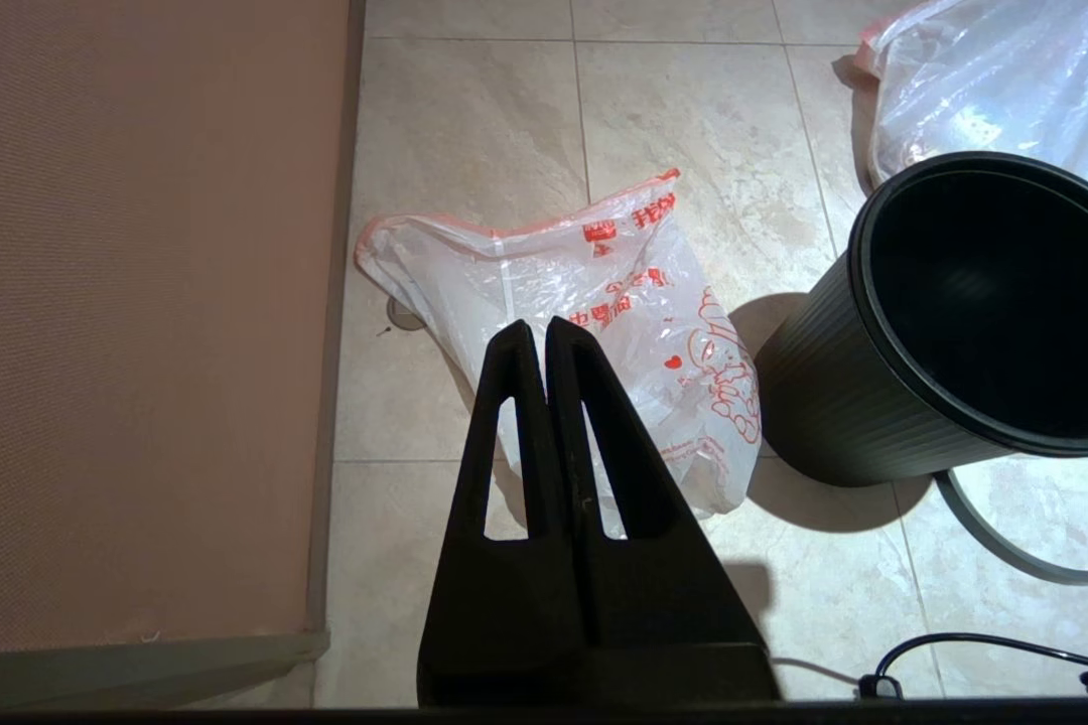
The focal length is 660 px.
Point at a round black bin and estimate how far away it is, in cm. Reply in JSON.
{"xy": [944, 360], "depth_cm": 68.6}
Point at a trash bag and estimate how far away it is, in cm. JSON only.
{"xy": [598, 268], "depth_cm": 76.0}
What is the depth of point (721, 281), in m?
0.815
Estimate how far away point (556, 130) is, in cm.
90.4
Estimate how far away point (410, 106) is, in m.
0.905
